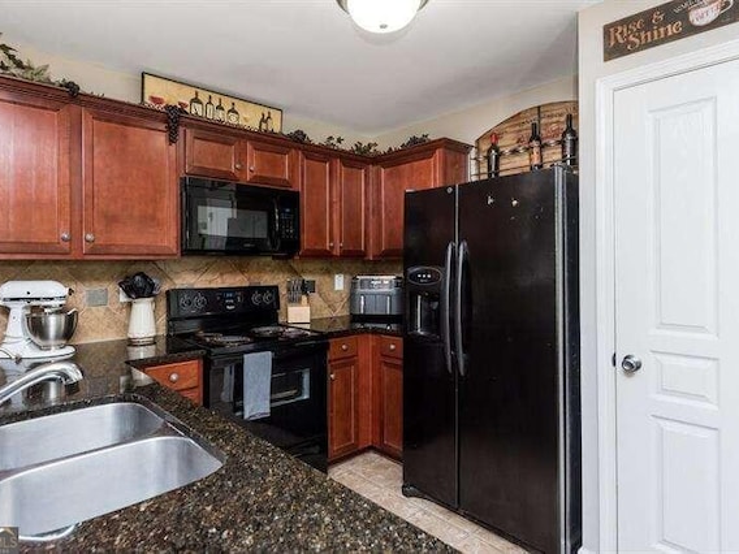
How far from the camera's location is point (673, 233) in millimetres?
1806

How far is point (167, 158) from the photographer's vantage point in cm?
240

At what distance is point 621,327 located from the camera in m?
1.95

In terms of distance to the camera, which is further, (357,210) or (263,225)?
(357,210)

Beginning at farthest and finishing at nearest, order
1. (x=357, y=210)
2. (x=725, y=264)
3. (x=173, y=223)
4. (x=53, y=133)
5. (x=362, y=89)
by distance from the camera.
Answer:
1. (x=357, y=210)
2. (x=362, y=89)
3. (x=173, y=223)
4. (x=53, y=133)
5. (x=725, y=264)

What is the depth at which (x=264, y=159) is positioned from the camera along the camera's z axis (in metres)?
2.80

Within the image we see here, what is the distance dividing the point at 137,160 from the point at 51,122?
1.29ft

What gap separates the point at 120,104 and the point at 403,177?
1.86 metres

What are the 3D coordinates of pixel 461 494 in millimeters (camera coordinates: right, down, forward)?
(483, 1153, 2363)

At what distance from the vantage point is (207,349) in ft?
7.52

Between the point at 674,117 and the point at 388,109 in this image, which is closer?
the point at 674,117

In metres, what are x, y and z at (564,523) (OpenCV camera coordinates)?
(0.86, 1.10, 2.00)

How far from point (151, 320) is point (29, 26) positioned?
1.56 metres

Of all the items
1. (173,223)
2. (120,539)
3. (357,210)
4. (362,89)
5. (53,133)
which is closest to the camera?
(120,539)

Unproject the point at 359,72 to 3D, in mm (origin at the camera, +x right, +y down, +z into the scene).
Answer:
(-60, -1202, 2595)

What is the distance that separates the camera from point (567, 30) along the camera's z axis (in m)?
2.17

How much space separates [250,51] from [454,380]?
2.05 m

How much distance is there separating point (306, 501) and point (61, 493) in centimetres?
67

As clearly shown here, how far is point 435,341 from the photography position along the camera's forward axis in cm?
249

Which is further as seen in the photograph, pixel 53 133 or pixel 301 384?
pixel 301 384

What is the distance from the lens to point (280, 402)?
256 cm

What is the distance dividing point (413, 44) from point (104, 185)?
172cm

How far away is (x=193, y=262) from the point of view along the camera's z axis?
2845 millimetres
